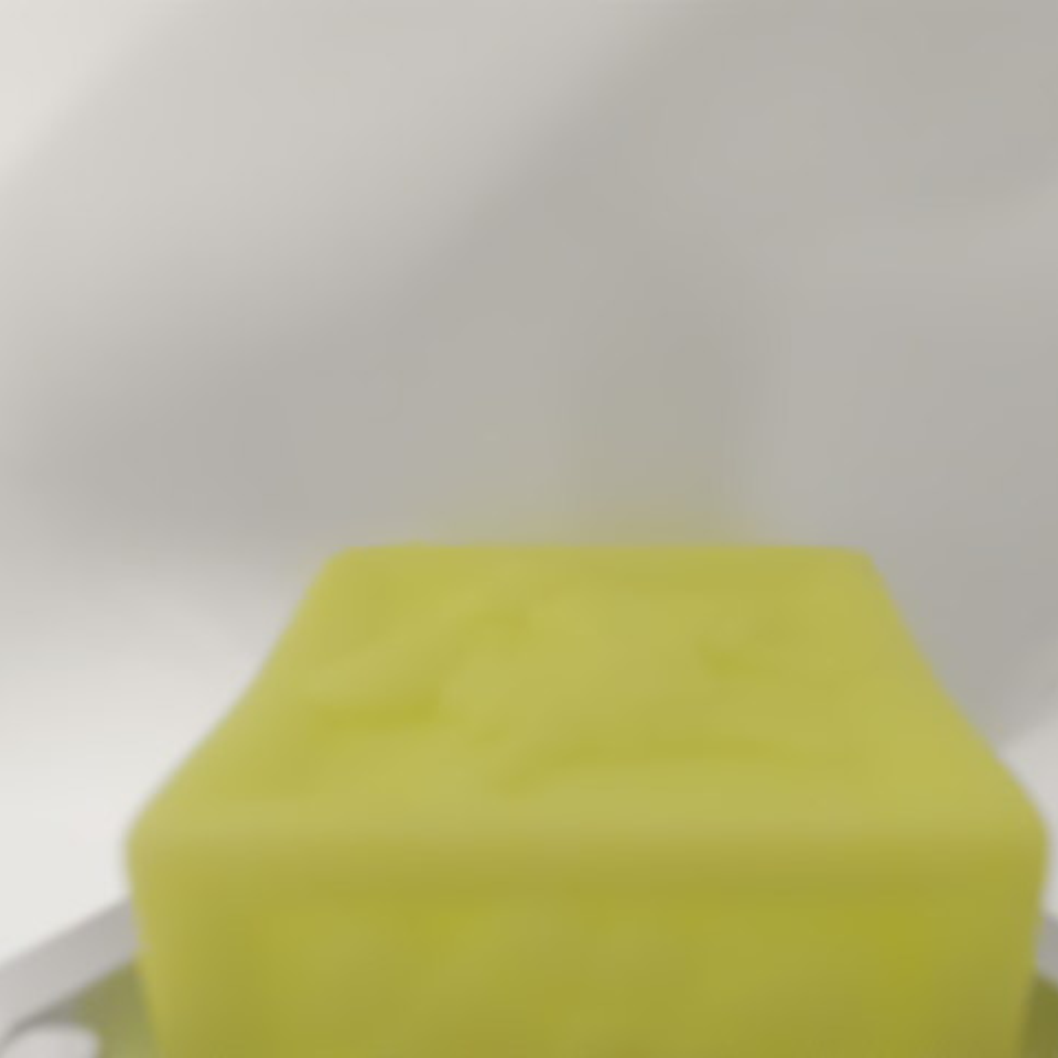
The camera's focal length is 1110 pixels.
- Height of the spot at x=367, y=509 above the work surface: 0.000m
